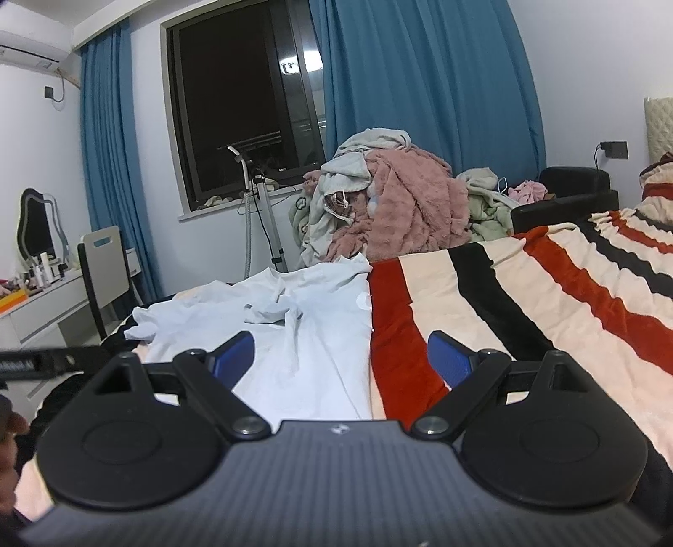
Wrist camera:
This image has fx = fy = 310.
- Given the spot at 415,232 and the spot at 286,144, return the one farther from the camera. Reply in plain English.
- Looks like the spot at 286,144.
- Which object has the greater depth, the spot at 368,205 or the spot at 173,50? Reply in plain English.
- The more distant is the spot at 173,50.
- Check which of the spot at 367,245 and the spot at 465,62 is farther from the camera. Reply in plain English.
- I'd go with the spot at 465,62.
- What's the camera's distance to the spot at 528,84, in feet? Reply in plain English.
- It's roughly 5.0ft from the lens.
